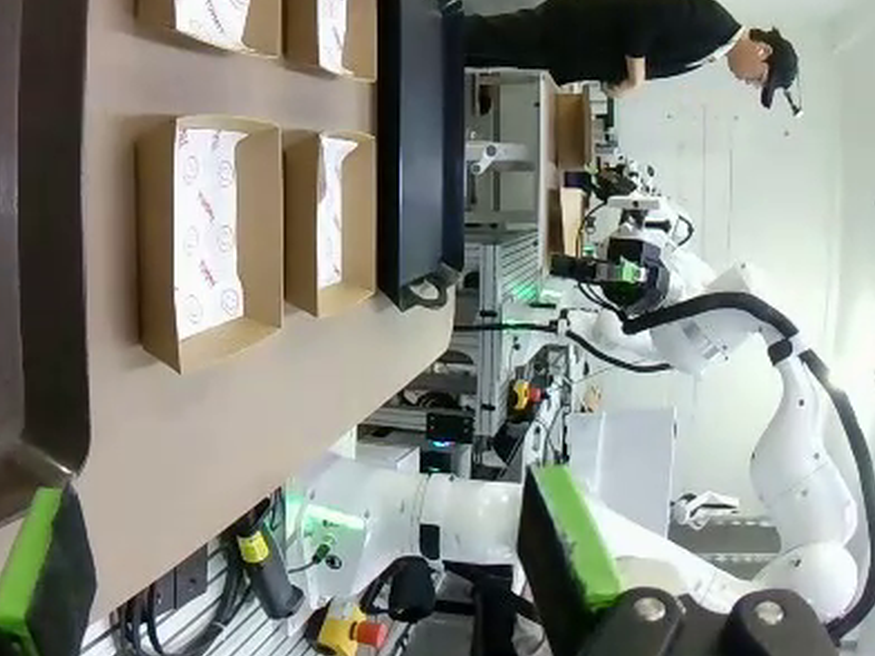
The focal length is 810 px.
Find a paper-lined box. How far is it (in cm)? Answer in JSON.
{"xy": [208, 168], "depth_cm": 51.4}
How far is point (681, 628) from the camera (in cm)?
9.3
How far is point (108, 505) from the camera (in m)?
0.429
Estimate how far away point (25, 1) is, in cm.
35.4
